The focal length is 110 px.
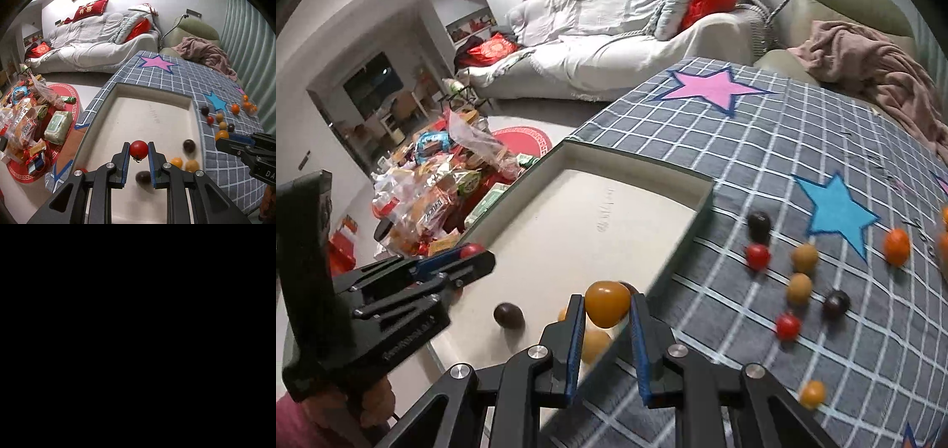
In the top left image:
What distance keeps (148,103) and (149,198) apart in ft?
0.712

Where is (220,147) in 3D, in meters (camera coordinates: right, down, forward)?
(0.108, 0.040, 0.108)

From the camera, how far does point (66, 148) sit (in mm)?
172

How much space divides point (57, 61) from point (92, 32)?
0.727 m

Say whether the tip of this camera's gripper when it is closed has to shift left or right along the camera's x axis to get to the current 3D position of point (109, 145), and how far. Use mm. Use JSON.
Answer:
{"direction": "left", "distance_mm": 55}

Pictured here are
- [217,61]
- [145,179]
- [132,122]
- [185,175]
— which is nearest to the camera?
[185,175]

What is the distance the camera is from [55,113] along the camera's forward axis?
39.5cm

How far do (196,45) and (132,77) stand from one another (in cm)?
85.9

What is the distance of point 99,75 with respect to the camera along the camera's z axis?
4.286ft

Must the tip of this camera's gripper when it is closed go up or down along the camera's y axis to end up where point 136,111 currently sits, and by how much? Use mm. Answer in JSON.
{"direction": "up", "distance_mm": 50}

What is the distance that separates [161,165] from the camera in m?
0.082

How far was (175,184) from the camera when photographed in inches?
2.25

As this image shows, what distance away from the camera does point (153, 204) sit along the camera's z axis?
0.129 m

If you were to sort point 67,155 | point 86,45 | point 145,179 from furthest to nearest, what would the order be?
point 86,45 → point 67,155 → point 145,179

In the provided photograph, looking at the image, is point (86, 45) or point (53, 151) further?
point (86, 45)

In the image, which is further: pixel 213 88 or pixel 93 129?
pixel 213 88

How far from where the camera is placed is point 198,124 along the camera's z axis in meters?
0.202

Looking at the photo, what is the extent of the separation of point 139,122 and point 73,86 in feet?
4.580

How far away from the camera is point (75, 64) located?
106.5 centimetres

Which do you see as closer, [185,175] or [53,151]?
[185,175]

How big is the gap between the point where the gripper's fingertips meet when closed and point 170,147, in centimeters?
9.4

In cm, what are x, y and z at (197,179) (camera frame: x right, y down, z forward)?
(4.2, 4.4, 5.8)

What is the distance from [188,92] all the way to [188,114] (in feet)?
0.346

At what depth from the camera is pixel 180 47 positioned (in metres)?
0.784

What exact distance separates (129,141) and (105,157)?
0.056 meters

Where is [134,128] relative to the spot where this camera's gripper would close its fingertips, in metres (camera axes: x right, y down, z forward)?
(-0.010, -0.011, 0.090)

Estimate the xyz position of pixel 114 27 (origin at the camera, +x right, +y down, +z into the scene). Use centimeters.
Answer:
(-35.8, -132.5, 111.2)
